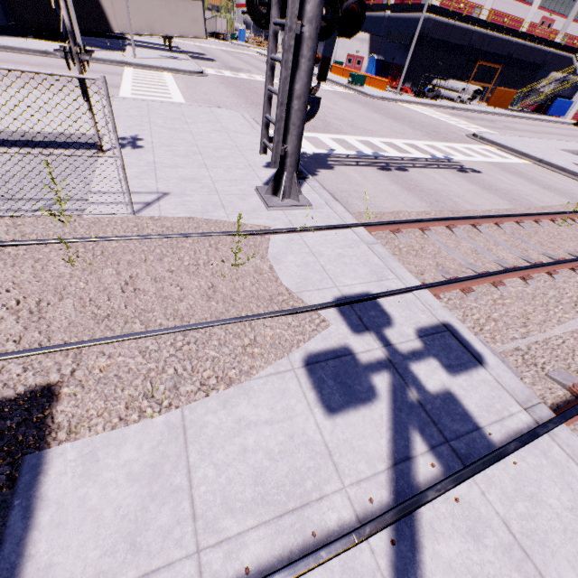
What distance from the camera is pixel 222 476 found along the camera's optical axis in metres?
2.49

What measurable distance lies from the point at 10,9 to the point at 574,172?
41.1m

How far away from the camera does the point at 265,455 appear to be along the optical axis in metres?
2.66

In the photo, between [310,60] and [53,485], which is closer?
[53,485]

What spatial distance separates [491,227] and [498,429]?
6603mm

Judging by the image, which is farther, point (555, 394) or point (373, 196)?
point (373, 196)

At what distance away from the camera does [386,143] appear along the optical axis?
46.6 feet

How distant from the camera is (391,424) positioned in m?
3.06

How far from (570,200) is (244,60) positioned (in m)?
40.1

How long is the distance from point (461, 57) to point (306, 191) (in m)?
48.4

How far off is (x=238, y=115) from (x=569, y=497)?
14.7 metres

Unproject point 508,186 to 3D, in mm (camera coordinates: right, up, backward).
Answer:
(8815, 4126, -11633)

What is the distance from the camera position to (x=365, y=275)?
505cm

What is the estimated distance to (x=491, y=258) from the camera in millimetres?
6555

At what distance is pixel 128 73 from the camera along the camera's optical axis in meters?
17.8

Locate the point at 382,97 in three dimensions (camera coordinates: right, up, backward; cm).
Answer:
(883, 1814, -2731)

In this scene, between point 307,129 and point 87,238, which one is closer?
point 87,238

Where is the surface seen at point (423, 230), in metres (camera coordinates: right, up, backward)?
(3.23, 1.40, -6.96)

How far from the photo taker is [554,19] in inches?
1583

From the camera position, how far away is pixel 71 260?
4086 mm

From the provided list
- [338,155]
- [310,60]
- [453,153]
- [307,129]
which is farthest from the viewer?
[453,153]

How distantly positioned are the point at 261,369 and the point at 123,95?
15947mm

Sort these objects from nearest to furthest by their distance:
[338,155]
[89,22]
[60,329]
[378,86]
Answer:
[60,329] < [338,155] < [89,22] < [378,86]
